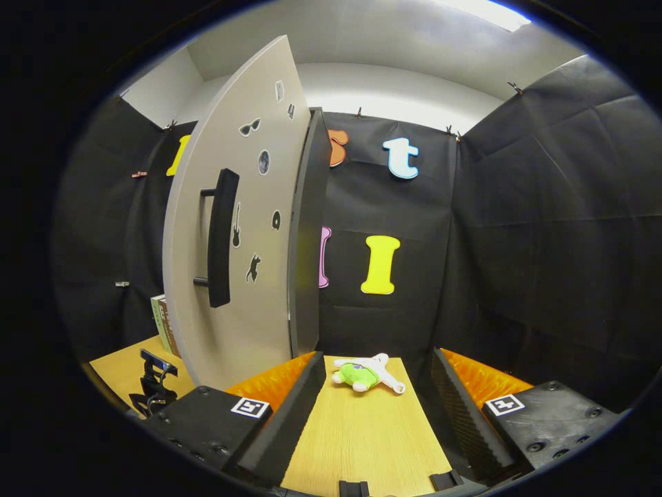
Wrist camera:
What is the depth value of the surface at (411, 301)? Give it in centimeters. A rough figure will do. It's roughly 90 cm from the lens.
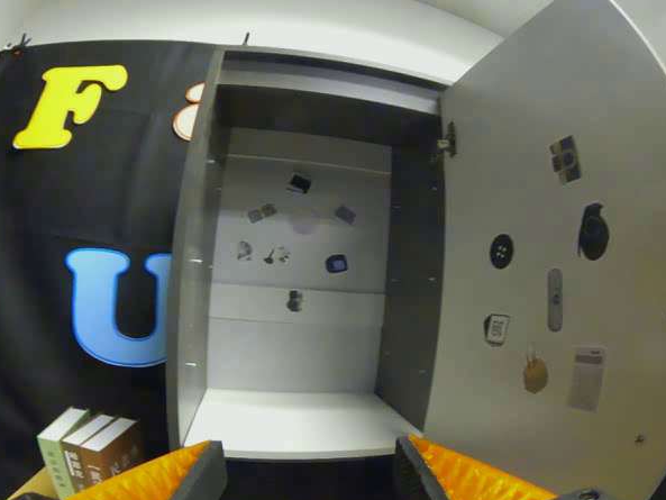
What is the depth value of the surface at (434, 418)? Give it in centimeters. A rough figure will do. It's roughly 44 cm from the lens.
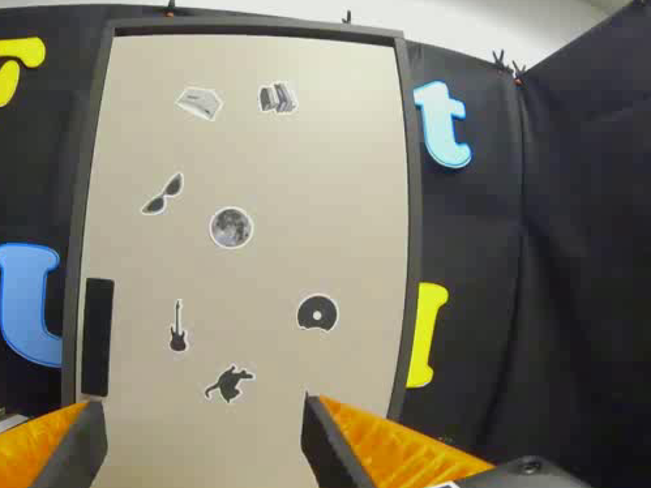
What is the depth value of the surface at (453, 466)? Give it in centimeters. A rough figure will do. It's roughly 10 cm from the lens.
